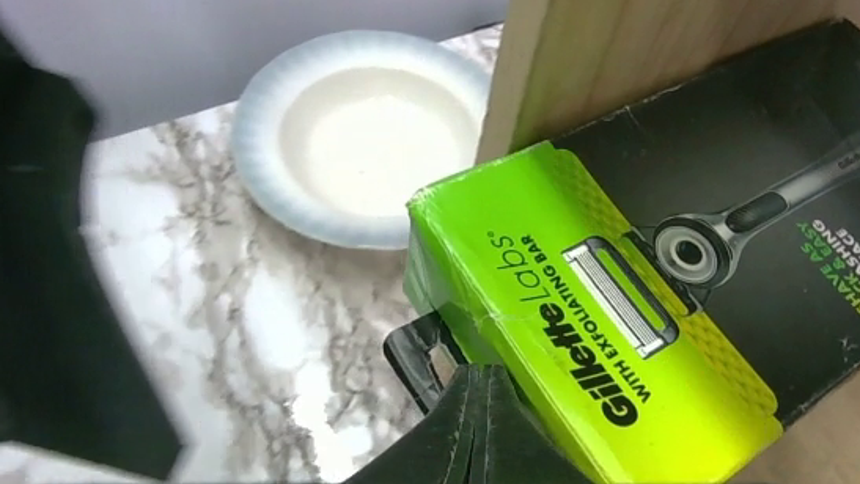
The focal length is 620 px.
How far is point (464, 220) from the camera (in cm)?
16.0
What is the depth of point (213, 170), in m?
0.459
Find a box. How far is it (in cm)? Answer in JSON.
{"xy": [679, 267], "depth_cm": 16.6}
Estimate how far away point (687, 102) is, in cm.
19.4
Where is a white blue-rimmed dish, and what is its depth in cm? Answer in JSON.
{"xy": [340, 84], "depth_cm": 48.5}
